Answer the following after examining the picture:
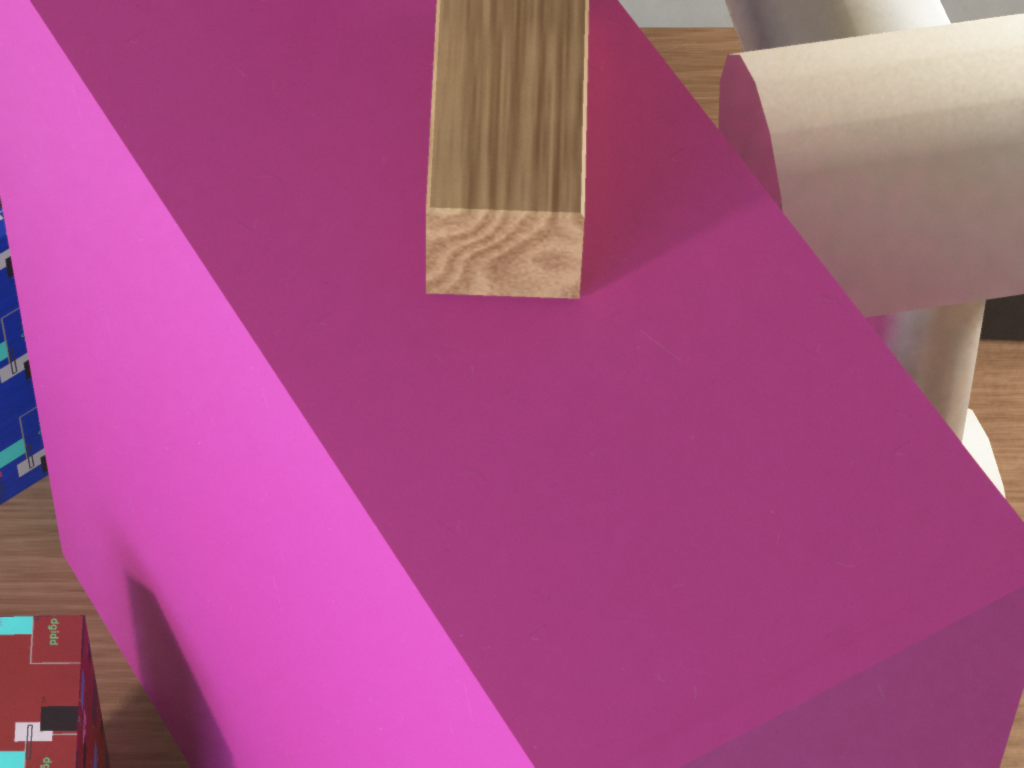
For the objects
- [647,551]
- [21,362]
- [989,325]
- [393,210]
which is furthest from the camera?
[989,325]

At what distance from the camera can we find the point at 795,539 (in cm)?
113.6

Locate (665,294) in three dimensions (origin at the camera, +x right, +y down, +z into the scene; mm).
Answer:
(53, -31, 1190)

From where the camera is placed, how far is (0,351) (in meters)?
1.627

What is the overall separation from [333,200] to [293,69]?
0.061 meters

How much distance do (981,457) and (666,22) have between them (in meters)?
1.420

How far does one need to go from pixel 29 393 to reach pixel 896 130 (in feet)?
1.798

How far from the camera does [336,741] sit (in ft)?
4.368

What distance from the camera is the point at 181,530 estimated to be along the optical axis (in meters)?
1.424

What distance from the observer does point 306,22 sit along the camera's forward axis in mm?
1253

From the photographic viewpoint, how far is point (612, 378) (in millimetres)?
1170

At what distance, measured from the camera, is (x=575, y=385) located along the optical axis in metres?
1.168

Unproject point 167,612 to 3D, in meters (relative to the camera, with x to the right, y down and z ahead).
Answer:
(-0.153, 0.102, 1.529)

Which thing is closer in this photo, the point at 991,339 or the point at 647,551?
the point at 647,551

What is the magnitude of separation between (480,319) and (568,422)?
51 mm

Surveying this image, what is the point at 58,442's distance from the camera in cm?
158.9

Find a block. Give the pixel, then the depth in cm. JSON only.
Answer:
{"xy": [507, 148], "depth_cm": 116.1}
